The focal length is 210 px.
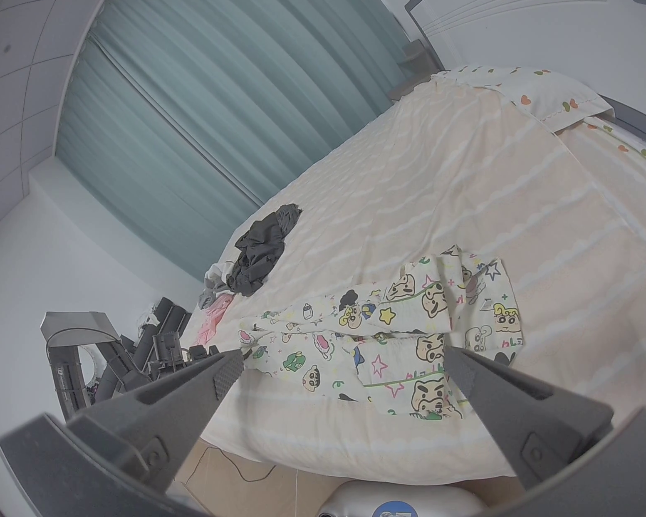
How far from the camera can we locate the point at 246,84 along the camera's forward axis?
1.217 m

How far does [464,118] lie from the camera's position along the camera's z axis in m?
0.345

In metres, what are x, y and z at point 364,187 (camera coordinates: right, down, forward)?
(0.130, -0.223, 0.649)

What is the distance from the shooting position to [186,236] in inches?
86.59

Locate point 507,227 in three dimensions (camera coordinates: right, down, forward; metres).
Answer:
(0.281, -0.043, 0.258)

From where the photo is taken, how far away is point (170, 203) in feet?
6.265

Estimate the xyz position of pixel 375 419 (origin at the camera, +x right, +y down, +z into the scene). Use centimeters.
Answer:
(6.9, 22.4, 25.3)

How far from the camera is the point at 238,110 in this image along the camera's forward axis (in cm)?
134.7

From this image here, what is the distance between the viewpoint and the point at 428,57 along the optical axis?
0.847 meters

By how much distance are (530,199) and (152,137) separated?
7.872 ft

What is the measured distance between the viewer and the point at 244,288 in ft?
2.456

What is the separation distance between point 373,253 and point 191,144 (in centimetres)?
187.2

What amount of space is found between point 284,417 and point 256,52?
1.869 metres

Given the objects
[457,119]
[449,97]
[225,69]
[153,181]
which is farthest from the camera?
[153,181]

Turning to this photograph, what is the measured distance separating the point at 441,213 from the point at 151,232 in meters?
2.925

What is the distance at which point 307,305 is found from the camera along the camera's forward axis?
1.605 ft

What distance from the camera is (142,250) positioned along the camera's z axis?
225.2cm

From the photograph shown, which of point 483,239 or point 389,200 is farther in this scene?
point 389,200

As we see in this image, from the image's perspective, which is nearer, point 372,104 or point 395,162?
point 395,162

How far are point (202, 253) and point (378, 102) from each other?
2.392 meters

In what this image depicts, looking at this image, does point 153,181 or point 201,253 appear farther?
point 201,253

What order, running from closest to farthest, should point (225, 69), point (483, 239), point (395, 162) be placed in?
point (483, 239) → point (395, 162) → point (225, 69)

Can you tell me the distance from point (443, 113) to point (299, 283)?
0.584 m
